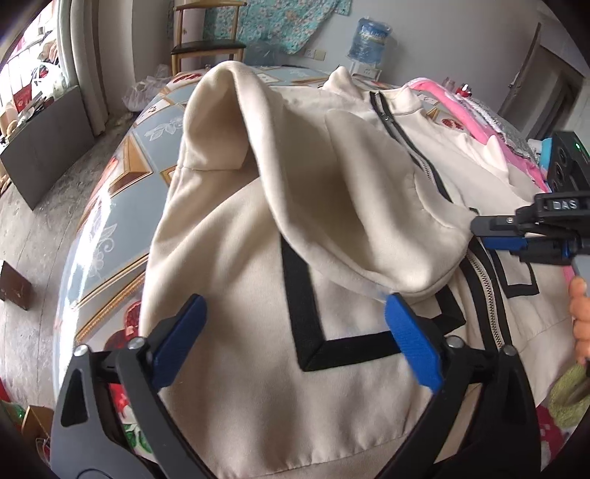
Is the patterned table at pixel (122,192) less than 6 centimeters away from where the picture was taken?

No

Is the point at (159,249) less than 22 centimeters away from where the picture was taken?

Yes

Is the cream jacket at pixel (240,276) less than 30 centimeters away from where the picture was taken?

Yes

Is the point at (380,139) less than 10 centimeters away from where the picture was taken?

No

Is the point at (187,256) less than 5 centimeters away from where the picture was taken?

No

